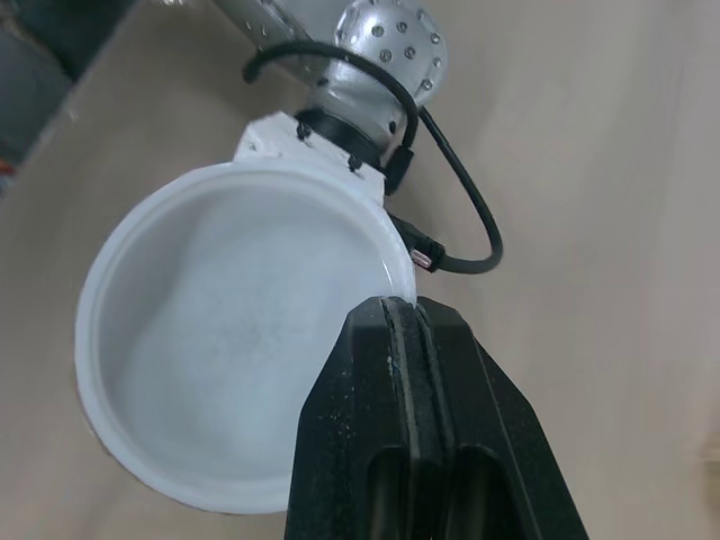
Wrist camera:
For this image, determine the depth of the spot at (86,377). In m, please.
0.088 m
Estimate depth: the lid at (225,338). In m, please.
0.111 m
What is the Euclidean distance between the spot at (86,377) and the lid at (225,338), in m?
0.032 m
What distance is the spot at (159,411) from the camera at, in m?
0.099 m
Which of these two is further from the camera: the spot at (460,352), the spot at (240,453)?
the spot at (240,453)
